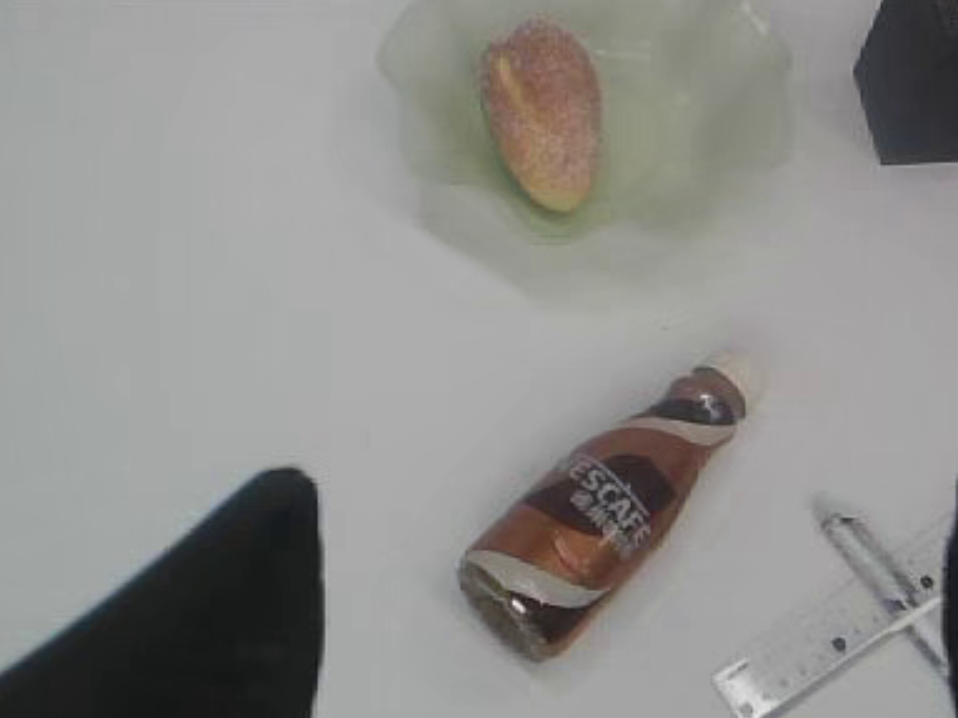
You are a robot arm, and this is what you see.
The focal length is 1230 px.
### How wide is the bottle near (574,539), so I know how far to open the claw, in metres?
0.052 metres.

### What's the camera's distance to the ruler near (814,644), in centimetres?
54.8 centimetres.

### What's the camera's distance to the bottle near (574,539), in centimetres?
50.4 centimetres.

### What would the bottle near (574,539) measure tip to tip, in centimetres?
16.2 centimetres.

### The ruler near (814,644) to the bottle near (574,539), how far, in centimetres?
12.7 centimetres.

